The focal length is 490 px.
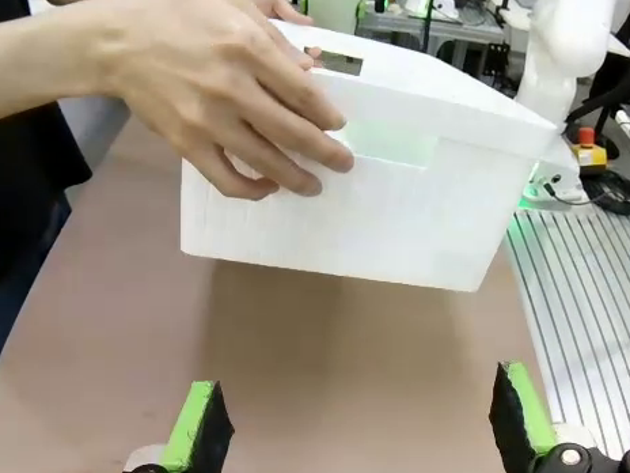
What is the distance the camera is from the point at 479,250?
39.1 cm

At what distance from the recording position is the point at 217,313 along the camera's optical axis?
0.537m

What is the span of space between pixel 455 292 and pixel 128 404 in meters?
0.393

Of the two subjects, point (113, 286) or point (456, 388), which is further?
point (113, 286)

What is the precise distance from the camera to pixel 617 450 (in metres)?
0.566

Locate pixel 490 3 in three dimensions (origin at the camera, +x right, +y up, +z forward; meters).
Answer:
(0.838, 1.117, 2.080)

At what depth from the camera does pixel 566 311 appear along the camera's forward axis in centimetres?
75.6

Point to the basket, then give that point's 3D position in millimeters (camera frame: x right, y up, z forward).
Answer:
(403, 196), at (65, 29, 353)

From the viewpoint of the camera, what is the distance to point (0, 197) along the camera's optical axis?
1.753ft

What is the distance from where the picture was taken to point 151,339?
50.3 centimetres

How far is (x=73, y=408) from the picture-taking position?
1.418 feet

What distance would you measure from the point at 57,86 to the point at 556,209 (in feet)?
3.140

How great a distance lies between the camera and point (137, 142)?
0.773m

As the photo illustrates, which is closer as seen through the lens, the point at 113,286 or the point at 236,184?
the point at 236,184

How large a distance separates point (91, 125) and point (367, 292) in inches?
90.95

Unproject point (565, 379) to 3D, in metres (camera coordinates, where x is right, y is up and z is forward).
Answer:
(0.377, -0.216, 0.657)

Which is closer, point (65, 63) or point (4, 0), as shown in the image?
point (65, 63)

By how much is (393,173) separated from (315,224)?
70 mm
